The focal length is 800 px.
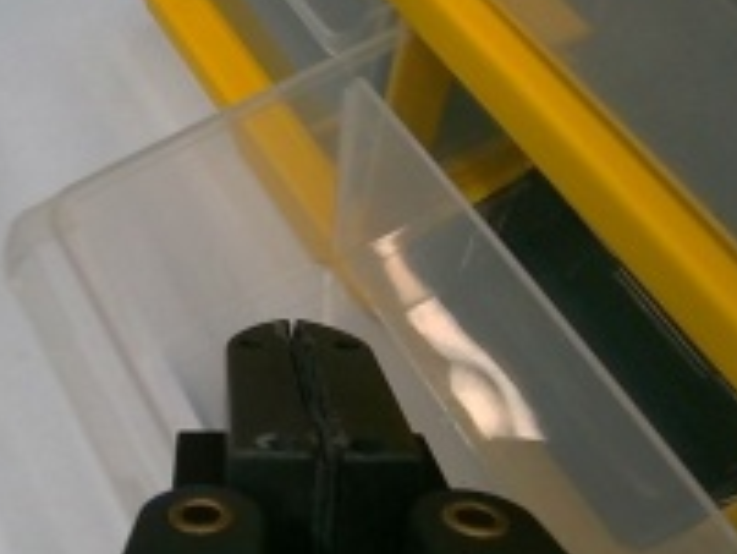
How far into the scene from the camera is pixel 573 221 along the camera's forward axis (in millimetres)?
259

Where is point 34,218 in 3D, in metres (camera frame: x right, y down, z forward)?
(-0.061, -0.011, 0.140)

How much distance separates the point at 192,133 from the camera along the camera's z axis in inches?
5.93

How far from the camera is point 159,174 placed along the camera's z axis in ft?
0.51

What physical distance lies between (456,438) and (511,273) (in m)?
0.10

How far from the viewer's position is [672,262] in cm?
13.4

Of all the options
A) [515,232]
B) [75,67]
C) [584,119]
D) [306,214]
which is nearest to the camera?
[584,119]

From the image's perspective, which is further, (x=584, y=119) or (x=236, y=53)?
(x=236, y=53)

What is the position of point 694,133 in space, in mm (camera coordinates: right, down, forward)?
(46, -21, 129)

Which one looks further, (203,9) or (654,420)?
(203,9)

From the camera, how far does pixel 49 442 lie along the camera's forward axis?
0.733 feet

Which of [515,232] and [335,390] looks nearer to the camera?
[335,390]

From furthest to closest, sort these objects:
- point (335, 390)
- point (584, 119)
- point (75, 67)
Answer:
1. point (75, 67)
2. point (584, 119)
3. point (335, 390)

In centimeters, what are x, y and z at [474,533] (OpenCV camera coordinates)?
(0.9, 2.2, 7.1)

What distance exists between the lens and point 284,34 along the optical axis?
9.40 inches

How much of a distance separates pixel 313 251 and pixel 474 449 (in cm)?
7.6

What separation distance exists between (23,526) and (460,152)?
16.5 cm

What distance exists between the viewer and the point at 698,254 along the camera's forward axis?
0.434 ft

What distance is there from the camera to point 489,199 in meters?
0.25

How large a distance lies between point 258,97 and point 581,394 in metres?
0.08

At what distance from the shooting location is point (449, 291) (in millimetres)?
182

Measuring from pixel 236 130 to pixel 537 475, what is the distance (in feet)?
0.40
